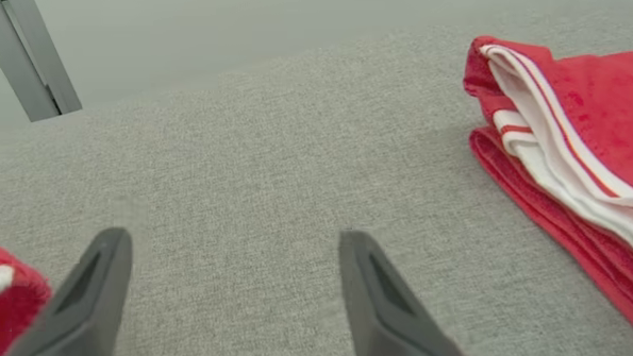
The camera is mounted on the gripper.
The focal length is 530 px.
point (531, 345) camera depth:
17.9 cm.
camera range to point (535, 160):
22.4 cm.
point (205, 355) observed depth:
18.3 cm.
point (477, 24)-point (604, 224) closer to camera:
Point (604, 224).
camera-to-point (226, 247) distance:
22.6 cm.
